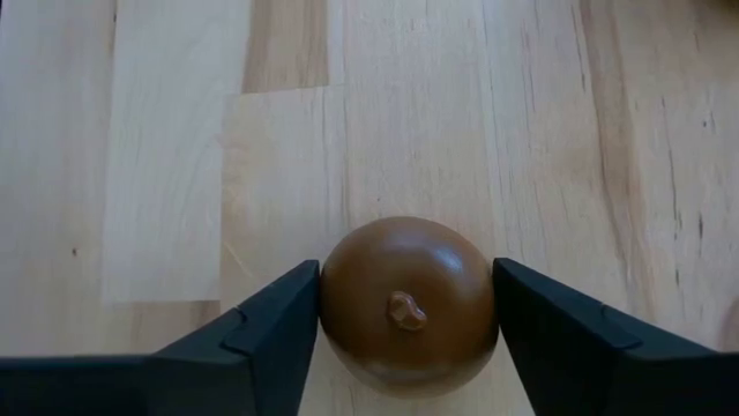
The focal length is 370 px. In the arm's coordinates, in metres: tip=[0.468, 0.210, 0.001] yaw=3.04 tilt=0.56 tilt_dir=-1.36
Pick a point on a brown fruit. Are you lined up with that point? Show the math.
Brown fruit: at (409, 321)
Where the gripper would land: (412, 270)
Offset right in the picture ≈ 0.002 m
Offset up in the picture ≈ -0.011 m
Picture right, in the arm's axes = (cos(yaw), sin(yaw)) = (cos(3.04), sin(3.04)) = (-0.995, 0.101)
Picture up, in the arm's axes = (-sin(yaw), cos(yaw)) = (-0.101, -0.995)
Move = offset right × picture right + offset up × picture up = 0.002 × (-0.995, 0.101) + (-0.011) × (-0.101, -0.995) = (-0.001, 0.011) m
Target = tip + move = (0.468, 0.210) + (-0.001, 0.011) = (0.467, 0.221) m
Length of the move = √((-0.001)² + 0.011²) = 0.011 m
Lined up (within 0.02 m)? 0.011 < 0.02, so yes
